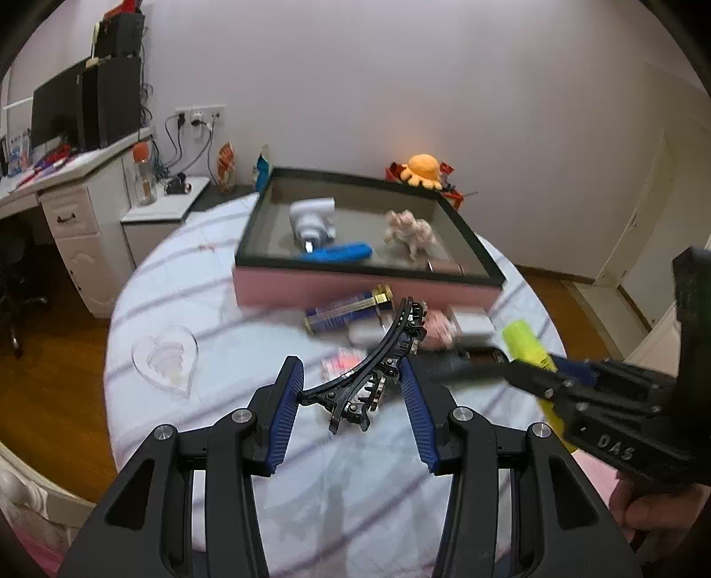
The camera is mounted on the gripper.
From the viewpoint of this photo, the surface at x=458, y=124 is 106.3 centimetres away.
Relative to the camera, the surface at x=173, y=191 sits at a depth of 91.7 centimetres.
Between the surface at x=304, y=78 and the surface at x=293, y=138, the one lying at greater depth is the surface at x=293, y=138.
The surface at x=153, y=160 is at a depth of 92.6 centimetres.
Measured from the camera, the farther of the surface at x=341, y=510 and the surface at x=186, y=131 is the surface at x=186, y=131.
